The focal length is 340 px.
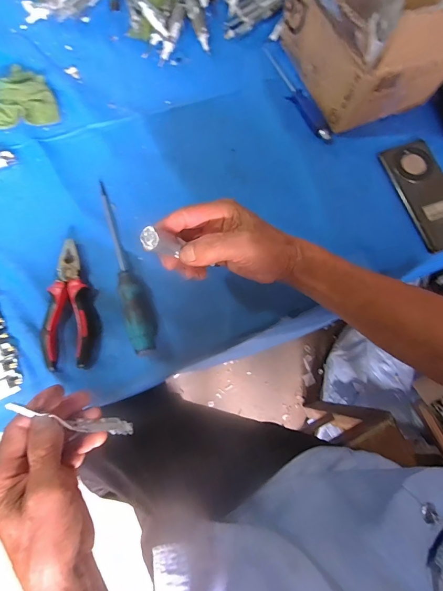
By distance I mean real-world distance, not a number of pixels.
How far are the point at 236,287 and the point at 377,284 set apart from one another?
16.2cm

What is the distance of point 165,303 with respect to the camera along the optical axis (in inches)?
16.60

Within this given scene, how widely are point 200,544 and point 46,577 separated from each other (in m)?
0.174

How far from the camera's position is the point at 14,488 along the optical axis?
25.7cm

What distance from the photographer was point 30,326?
1.347 ft

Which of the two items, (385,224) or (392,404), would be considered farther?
(392,404)

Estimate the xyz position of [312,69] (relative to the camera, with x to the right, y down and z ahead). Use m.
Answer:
(0.128, -0.317, 0.473)

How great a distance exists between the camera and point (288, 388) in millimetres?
1007

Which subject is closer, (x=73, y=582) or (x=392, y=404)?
(x=73, y=582)

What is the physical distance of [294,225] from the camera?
18.25 inches

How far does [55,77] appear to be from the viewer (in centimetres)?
50.2

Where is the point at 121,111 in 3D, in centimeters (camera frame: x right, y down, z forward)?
(-14.7, -27.1, 49.6)

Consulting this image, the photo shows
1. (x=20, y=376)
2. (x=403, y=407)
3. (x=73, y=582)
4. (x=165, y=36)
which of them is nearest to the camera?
(x=73, y=582)

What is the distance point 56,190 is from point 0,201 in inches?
2.87

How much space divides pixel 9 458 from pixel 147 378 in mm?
159

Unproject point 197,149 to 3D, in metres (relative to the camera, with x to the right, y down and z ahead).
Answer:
(-0.035, -0.208, 0.482)

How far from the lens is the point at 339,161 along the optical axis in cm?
48.1

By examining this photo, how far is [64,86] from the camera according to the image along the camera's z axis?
1.641 feet

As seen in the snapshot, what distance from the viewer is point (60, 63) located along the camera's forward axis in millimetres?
514

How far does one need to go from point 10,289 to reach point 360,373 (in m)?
0.922

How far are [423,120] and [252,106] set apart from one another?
0.260 metres

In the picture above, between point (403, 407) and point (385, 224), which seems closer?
point (385, 224)

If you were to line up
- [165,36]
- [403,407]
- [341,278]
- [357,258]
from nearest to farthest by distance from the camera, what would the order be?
[341,278] → [357,258] → [165,36] → [403,407]
